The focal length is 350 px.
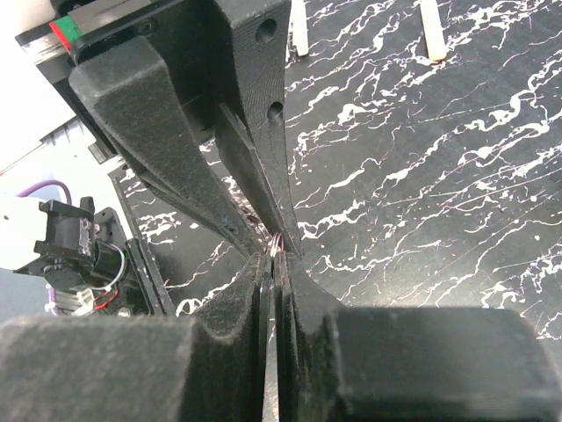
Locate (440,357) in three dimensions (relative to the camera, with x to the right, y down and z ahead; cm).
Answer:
(1.5, 1.3, 3.1)

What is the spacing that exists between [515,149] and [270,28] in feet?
1.46

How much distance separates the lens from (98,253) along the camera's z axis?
17.13 inches

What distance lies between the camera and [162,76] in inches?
3.50

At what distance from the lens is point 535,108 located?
0.45 metres

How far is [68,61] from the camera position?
9.1 cm

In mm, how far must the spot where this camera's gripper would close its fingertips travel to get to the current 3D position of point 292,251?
24

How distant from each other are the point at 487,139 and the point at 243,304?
469 millimetres

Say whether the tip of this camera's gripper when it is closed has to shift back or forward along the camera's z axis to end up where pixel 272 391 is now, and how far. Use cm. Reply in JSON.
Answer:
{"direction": "forward", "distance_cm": 23.7}

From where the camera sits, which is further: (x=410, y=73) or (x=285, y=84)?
(x=285, y=84)

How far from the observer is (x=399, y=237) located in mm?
422

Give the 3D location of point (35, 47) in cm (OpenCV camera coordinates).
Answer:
(-6.2, -4.2, 8.7)

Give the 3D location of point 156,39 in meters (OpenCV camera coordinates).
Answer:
(-0.035, -0.049, 0.095)

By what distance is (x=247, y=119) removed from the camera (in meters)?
0.12

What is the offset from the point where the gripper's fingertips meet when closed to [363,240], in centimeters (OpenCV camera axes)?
(11.0, 1.6, 28.2)

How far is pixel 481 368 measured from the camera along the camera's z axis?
0.101 ft

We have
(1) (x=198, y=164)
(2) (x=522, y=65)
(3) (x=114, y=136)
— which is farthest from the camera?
(2) (x=522, y=65)

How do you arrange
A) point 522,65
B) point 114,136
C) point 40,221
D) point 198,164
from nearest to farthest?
point 114,136 < point 198,164 < point 40,221 < point 522,65

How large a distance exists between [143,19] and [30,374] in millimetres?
87

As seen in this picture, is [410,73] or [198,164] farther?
[410,73]

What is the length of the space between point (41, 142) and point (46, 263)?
0.39m

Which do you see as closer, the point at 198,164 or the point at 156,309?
the point at 198,164

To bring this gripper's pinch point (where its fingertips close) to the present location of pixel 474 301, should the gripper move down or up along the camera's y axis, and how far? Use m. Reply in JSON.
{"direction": "down", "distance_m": 0.080}

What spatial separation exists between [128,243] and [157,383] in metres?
0.52

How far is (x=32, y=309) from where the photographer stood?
509mm

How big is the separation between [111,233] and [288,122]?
31.5 cm

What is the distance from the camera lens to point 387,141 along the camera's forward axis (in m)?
0.48
